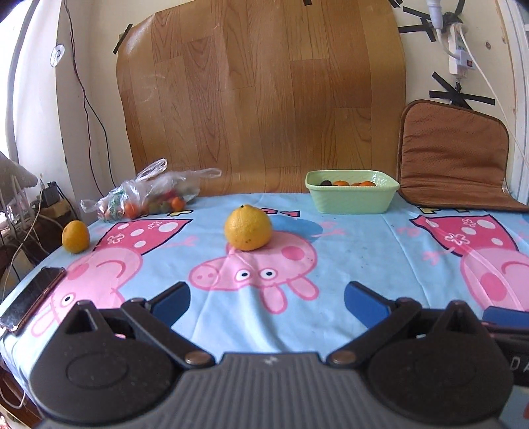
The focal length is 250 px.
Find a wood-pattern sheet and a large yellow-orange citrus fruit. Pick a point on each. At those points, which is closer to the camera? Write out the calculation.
Wood-pattern sheet: pixel (261, 109), depth ~ 52.8 cm
Large yellow-orange citrus fruit: pixel (248, 227), depth ~ 31.4 cm
Comparison: 31.4 < 52.8
Closer to the camera: large yellow-orange citrus fruit
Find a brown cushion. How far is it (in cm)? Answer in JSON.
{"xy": [455, 154], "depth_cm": 47.1}
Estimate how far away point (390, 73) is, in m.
0.421
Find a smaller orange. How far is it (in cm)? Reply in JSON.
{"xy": [75, 236], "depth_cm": 35.5}
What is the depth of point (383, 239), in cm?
32.6
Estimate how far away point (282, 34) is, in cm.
43.1
